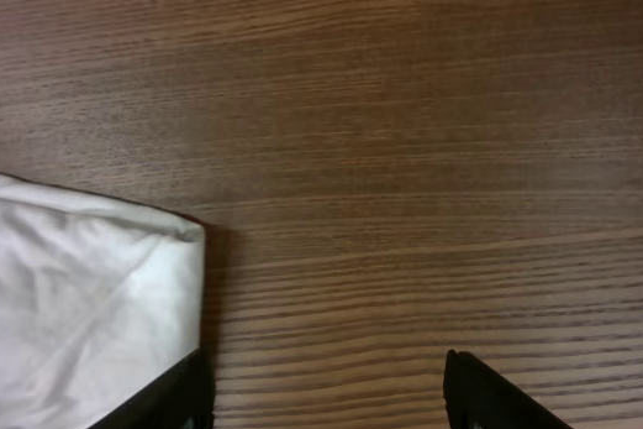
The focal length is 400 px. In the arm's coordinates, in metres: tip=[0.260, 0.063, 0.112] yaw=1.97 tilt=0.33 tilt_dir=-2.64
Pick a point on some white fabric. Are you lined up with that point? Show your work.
White fabric: at (74, 265)
Spot straight below the gripper: (347, 262)
Gap right in the picture ≈ -0.155 m
Gap up in the picture ≈ -0.005 m
Picture right, in the arm's axes = (cos(yaw), sin(yaw)) = (cos(1.97), sin(1.97)) = (-0.389, 0.921)
Picture up, in the arm's axes = (-sin(yaw), cos(yaw)) = (-0.921, -0.389)
Move = gap right × picture right + gap up × picture up = -0.155 × (-0.389, 0.921) + (-0.005) × (-0.921, -0.389) = (0.065, -0.141) m
Goal = tip + move = (0.260, 0.063) + (0.065, -0.141) = (0.325, -0.078) m
Length of the move = √(0.065² + (-0.141)²) = 0.155 m
Lined up (within 0.02 m)? 0.155 ≥ 0.02, so no
